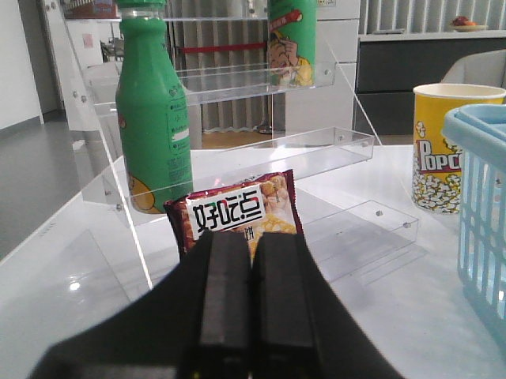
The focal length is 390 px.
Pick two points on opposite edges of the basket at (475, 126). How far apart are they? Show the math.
Physical size: about 20.2 cm
Edge pixels: (474, 105), (474, 309)
Size in the image = 309 - 105 = 204 px
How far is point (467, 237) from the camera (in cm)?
38.6
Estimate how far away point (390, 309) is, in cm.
39.1
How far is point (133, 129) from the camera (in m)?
0.355
